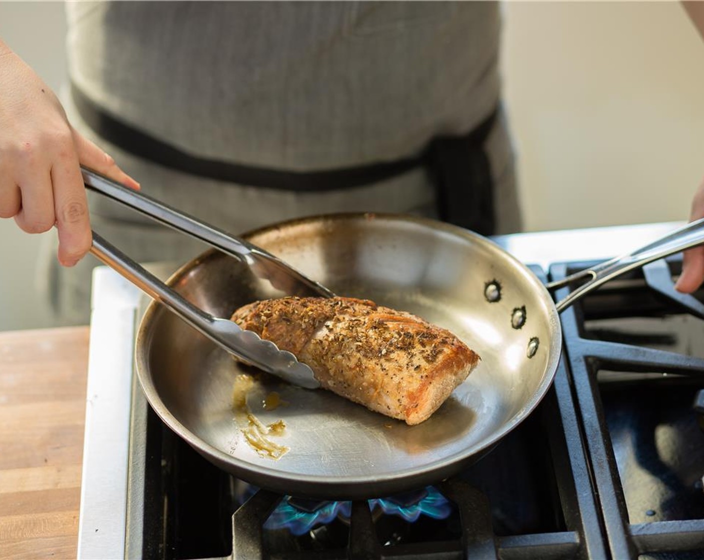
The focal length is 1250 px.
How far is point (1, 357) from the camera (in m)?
0.949
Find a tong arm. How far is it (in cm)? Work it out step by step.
Location: (208, 234)
Edge pixels: (81, 171), (330, 296)
Size in the image = √((330 − 81)² + (296 − 171)²) = 279 px
True size ≈ 20.1 cm
Depth = focal length × true size / size in the image = 1250 × 20.1 / 279 = 90.1 cm
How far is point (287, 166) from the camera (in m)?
1.147
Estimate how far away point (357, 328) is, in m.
0.895
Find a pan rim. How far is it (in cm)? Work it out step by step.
Location: (350, 480)
Edge pixels: (153, 406), (557, 363)
Size in the image = √((557 − 153)² + (406 − 363)²) = 406 px
True size ≈ 25.2 cm
Depth = focal length × true size / size in the image = 1250 × 25.2 / 406 = 77.6 cm
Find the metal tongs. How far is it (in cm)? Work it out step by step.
Location: (191, 311)
Edge pixels: (81, 170), (317, 381)
Size in the image = √((317 − 81)² + (381 − 170)²) = 317 px
True size ≈ 22.2 cm
Depth = focal length × true size / size in the image = 1250 × 22.2 / 317 = 87.5 cm
